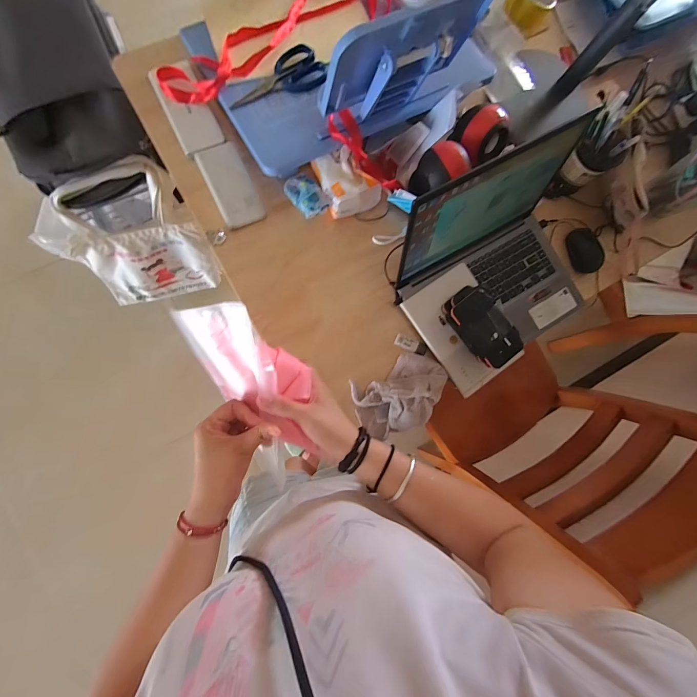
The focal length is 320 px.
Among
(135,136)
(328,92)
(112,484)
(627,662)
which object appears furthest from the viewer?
(112,484)

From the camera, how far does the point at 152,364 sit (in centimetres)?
124.3

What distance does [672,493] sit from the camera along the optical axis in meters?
0.649

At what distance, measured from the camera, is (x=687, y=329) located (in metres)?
1.018

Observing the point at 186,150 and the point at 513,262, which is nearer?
the point at 186,150

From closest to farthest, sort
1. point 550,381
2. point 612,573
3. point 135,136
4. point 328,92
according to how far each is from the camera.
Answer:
point 328,92, point 612,573, point 135,136, point 550,381

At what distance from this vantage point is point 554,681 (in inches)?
6.17

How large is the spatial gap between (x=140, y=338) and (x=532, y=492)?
131.7 cm

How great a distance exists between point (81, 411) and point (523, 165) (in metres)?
1.464

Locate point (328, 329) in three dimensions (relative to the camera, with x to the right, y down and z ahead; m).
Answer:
(-0.037, -0.034, 0.591)

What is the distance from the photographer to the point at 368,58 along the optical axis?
44.7cm

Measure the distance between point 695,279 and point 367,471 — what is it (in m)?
1.310

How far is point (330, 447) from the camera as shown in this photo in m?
0.356

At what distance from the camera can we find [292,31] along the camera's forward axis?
59.9 cm

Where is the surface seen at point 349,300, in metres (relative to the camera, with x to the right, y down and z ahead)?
(0.002, -0.090, 0.603)

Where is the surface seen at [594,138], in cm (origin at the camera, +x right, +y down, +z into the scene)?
(43.8, -37.5, 57.9)

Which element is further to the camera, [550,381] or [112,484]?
[112,484]

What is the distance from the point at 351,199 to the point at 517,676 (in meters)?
0.592

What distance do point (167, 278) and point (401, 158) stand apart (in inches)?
32.71

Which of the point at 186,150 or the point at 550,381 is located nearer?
the point at 186,150

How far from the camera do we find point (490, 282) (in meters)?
0.627

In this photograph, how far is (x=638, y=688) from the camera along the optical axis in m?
0.149

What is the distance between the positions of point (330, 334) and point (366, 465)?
11.32 inches
